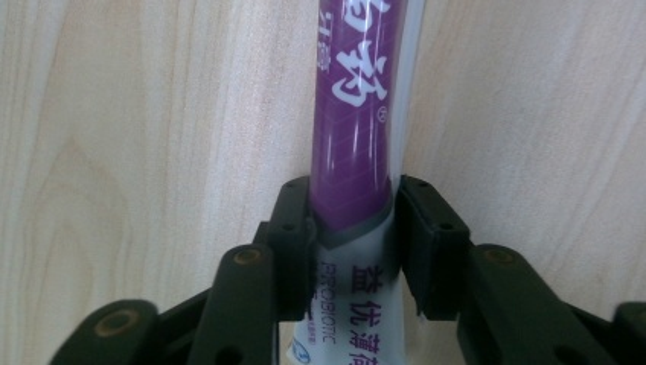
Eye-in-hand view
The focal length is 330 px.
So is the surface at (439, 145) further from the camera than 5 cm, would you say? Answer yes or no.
yes
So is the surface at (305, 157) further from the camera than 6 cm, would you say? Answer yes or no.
yes
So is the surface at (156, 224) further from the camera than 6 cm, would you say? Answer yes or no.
yes
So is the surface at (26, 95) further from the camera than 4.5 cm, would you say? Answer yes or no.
yes
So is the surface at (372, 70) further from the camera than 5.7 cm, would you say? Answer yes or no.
yes
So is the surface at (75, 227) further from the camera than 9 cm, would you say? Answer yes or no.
yes
